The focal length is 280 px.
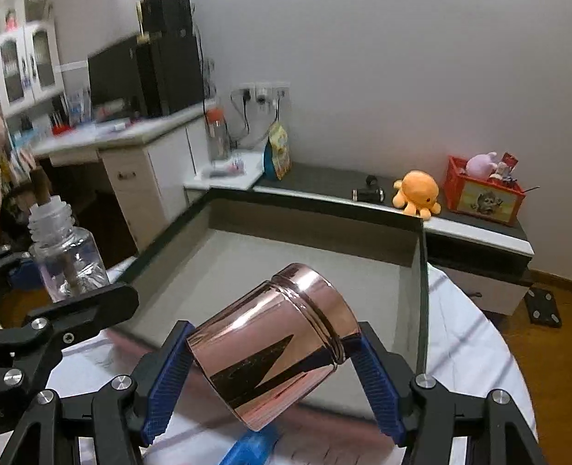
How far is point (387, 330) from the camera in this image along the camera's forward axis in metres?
0.243

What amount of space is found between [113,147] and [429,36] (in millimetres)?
1311

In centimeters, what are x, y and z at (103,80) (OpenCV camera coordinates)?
(-99.8, -87.9, 118.5)

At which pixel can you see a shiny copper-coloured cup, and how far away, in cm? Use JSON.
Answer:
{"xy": [277, 349], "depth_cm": 8.1}

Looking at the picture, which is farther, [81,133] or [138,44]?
[81,133]

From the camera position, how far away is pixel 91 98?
1278 millimetres

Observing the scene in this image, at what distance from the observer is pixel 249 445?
0.153 m

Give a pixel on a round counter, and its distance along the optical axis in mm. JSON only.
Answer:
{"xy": [475, 335], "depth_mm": 225}

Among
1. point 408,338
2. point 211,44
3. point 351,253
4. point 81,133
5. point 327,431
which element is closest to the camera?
point 327,431

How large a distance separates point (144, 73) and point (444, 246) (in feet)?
4.361

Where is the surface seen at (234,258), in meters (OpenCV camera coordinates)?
(-0.061, 0.031, 0.333)

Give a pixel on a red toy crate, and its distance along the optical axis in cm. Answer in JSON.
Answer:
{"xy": [484, 192], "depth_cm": 88.3}

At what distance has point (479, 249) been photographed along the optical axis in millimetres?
856

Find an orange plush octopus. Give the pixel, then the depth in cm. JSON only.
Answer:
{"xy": [417, 192], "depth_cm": 91.8}

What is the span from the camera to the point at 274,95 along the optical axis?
1.169 meters

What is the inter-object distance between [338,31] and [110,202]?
6.795 feet

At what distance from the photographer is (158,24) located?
83.8 cm

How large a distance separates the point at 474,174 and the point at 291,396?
1.131 metres

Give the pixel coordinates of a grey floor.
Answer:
(314, 261)

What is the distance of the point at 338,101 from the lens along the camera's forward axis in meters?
1.104

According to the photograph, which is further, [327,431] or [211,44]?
[211,44]

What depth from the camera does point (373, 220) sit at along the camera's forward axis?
0.317m
